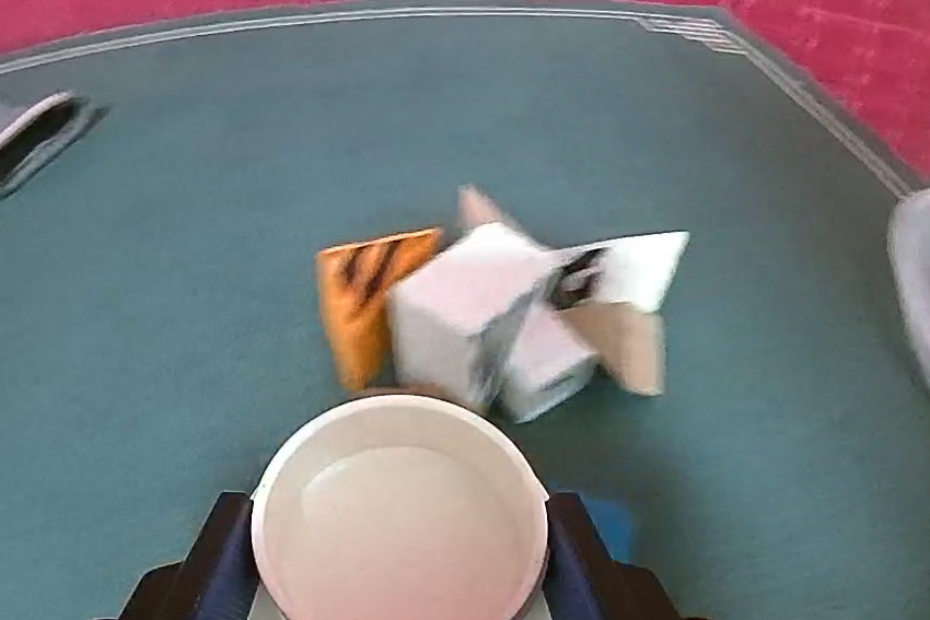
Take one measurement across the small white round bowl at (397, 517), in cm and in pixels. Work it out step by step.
Real span ≈ 4.8 cm
Opposite edges: (253, 537), (546, 526)
Span in the image = √((546 − 253)² + (537 − 526)²) = 293 px
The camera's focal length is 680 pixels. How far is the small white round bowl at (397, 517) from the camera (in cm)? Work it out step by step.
Depth = focal length × real span / span in the image = 680 × 4.8 / 293 = 11.1 cm
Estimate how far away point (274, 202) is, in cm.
28.7
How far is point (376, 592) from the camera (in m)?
0.103
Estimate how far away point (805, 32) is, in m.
0.542
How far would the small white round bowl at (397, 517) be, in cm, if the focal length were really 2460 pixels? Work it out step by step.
Depth = focal length × real span / span in the image = 2460 × 4.8 / 293 = 40.3 cm
